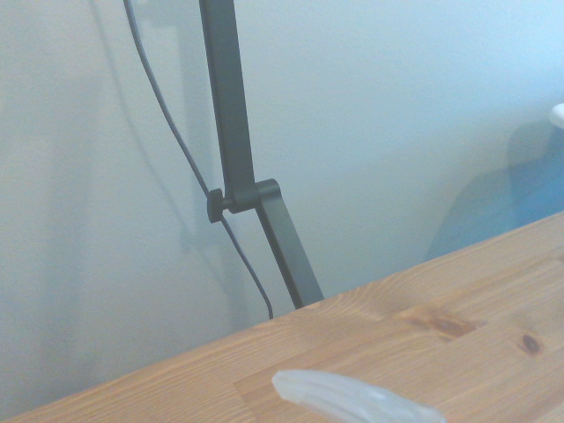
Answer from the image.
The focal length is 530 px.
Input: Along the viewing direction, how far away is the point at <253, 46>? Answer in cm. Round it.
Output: approximately 63cm
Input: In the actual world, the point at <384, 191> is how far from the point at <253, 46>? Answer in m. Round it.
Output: approximately 0.35m
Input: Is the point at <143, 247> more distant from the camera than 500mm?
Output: yes
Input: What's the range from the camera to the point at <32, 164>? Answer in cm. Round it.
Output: approximately 58cm
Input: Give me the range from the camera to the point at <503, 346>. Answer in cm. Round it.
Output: approximately 42cm
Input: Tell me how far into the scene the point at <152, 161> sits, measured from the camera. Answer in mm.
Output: approximately 642mm
